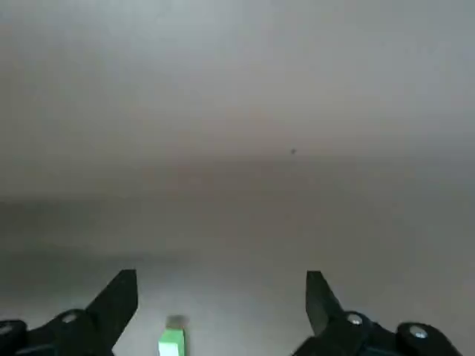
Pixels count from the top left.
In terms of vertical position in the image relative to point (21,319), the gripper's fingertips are further up.
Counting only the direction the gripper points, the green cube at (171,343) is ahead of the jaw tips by 12.0 centimetres.
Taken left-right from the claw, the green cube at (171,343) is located 6.2 centimetres left.
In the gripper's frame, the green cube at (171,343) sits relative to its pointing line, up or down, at 13.2 centimetres down.
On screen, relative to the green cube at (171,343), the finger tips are higher.
